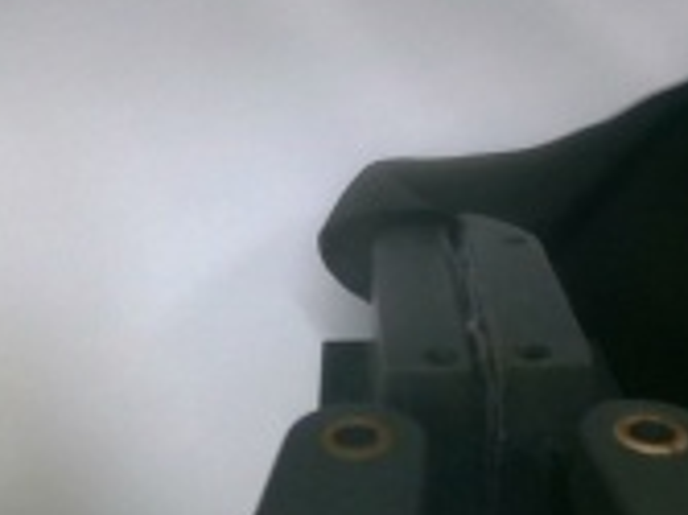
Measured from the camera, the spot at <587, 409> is 7.9cm away.
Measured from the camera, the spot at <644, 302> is 13.4cm away.
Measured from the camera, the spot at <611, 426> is 7.1cm away.
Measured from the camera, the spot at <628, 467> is 6.6cm away.
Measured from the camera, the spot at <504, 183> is 14.1cm away.
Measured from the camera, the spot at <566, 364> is 7.8cm away.
